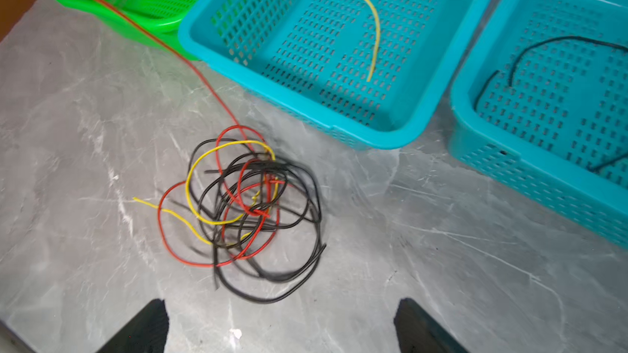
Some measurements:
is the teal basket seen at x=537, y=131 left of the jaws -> No.
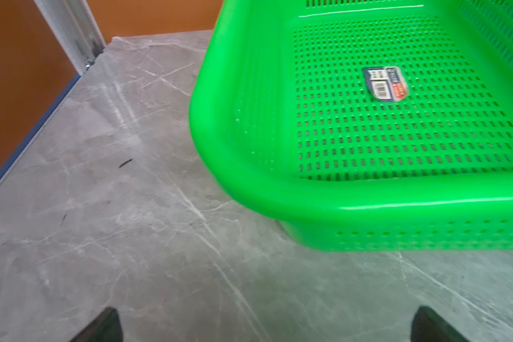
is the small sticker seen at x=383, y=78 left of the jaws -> No.
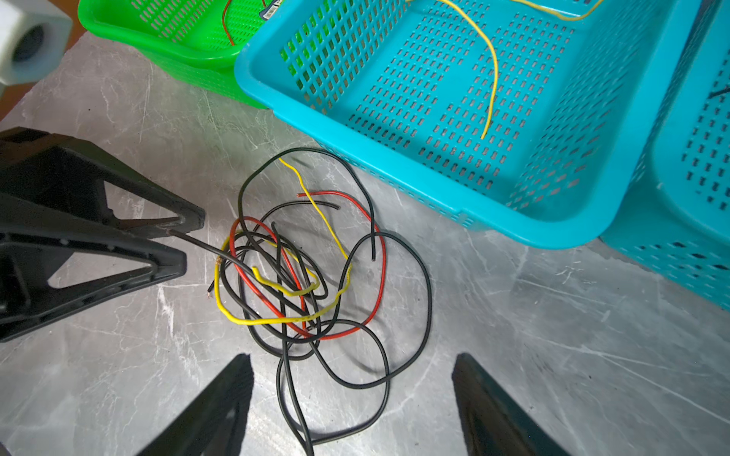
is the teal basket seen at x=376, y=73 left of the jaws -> No.
